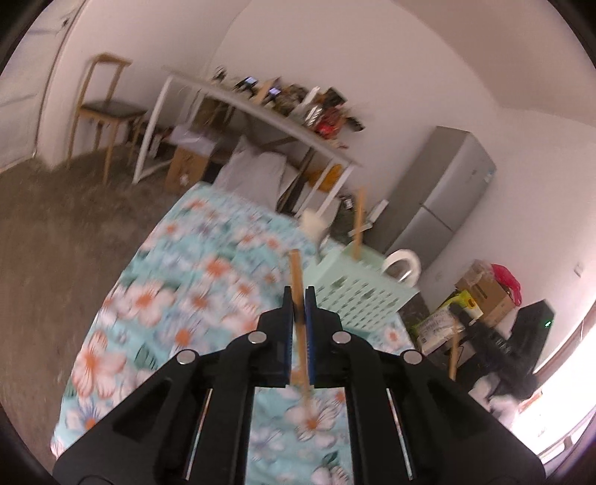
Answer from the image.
- more distant: the surface at [422, 318] or the surface at [214, 297]: surface at [422, 318]
- the surface at [379, 99] depth from viewpoint (feet): 6.4
- camera proximity the surface at [428, 141] vs the surface at [465, 184]: surface at [465, 184]
- the surface at [332, 227] distance to camera (feet): 7.5
- the surface at [214, 297] ↔ the surface at [465, 184] distance (feet): 7.7
- dist the surface at [332, 227] to the surface at [428, 141] (feet): 4.8
- measured depth of the surface at [405, 309] (feet): 5.7
- measured distance the surface at [379, 99] to the surface at [405, 309] (feet): 6.7
